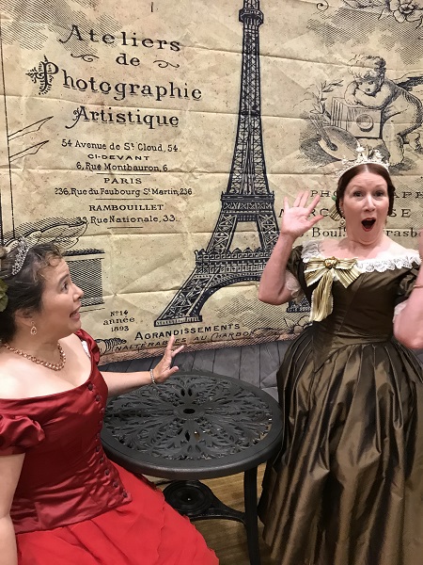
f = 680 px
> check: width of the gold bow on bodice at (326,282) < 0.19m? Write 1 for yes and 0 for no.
1
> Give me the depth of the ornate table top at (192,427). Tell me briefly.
Looks like 2.14m.
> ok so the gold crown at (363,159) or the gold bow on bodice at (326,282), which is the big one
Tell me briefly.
Looks like the gold bow on bodice.
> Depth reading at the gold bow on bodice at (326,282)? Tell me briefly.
About 2.13m from the camera.
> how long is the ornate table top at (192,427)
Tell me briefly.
Best guess, 0.57m.
